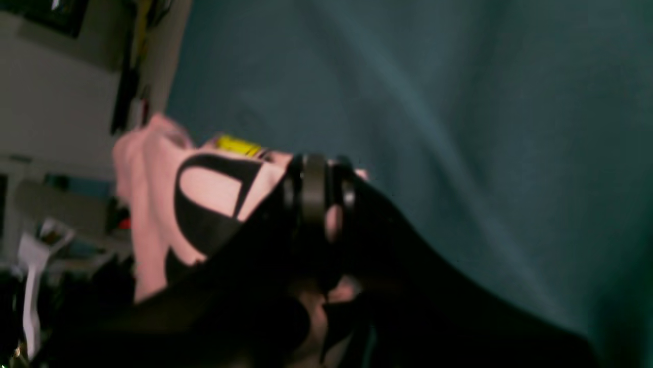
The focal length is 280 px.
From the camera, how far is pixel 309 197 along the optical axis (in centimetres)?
8.8

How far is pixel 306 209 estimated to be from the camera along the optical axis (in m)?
0.088
